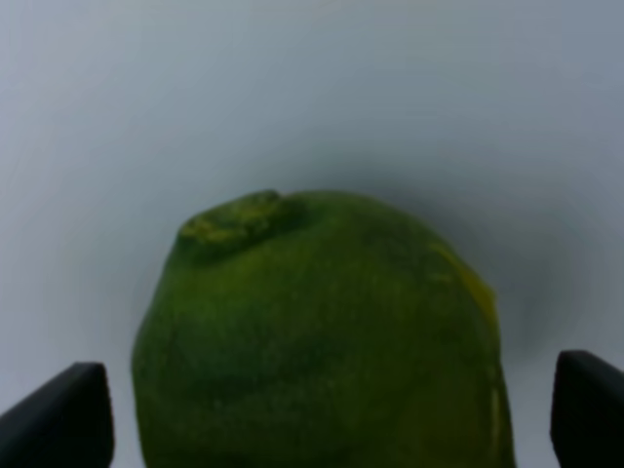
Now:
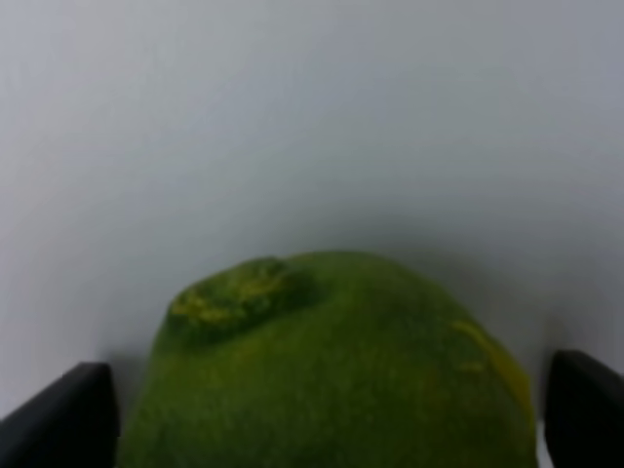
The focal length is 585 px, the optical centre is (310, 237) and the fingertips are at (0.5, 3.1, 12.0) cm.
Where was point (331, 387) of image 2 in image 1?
[321, 290]
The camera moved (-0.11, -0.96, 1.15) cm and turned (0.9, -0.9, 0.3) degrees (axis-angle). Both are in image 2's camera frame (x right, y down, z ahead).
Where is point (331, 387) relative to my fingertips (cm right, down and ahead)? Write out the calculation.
Match in image 1: (321, 290)
Lens distortion: small
Corrected for the turn = (321, 290) rotated by (-0.9, 0.9, -0.3) degrees = (331, 299)
Parallax in y = 299 - 387 = -88 px
Pixels from centre = 299 - 237 = 62 px
Depth = (focal length * move down - pixels from centre * move ahead) / parallax = (585 * (-0.96) - 62 * 1.15) / (-88) = (-561.6 - 71.3) / (-88) = -632.9 / (-88) = 7.2 cm
Right of the camera = (x - centre x) * depth / focal length = (331 - 310) * 7.2 / 585 = 0.3 cm
Down from the camera = (y - centre y) * depth / focal length = (387 - 237) * 7.2 / 585 = 1.8 cm
Offset = (right, down, depth) - fingertips = (0.3, 1.8, 7.2) - (0.5, 3.1, 12.0) = (-0.2, -1.3, -4.8) cm
Between the fingers? no
